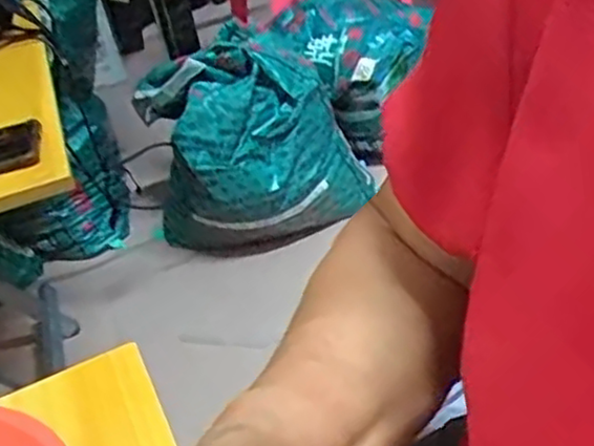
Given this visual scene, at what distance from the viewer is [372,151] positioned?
1376mm

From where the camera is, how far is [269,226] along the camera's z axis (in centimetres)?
121.3

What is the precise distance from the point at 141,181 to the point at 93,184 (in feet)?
0.713

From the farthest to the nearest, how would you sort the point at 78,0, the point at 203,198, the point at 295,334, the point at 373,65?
the point at 373,65
the point at 203,198
the point at 78,0
the point at 295,334

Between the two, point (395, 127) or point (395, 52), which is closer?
point (395, 127)

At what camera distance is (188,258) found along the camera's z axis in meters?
1.260

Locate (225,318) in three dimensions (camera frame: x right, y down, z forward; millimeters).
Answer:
(-120, 160, 1247)

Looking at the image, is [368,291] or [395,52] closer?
[368,291]

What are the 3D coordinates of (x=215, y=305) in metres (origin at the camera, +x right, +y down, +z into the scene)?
(-0.136, 0.139, 1.246)

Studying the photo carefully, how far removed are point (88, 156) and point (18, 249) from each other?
224 mm

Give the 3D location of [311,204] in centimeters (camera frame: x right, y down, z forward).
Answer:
(2.4, -3.1, 123.0)

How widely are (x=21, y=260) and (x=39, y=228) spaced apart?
72 millimetres

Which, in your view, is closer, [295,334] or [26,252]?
[295,334]

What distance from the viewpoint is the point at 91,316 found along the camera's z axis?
3.870ft

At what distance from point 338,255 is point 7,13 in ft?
2.175

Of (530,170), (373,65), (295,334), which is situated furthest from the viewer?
(373,65)

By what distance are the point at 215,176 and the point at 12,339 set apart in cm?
39.1

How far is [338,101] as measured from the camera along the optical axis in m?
1.242

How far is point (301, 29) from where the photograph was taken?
4.109 ft

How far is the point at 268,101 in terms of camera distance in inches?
44.52

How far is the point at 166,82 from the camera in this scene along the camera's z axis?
1130 millimetres

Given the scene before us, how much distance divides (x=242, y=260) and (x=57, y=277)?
0.308 metres

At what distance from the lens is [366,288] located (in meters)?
0.305
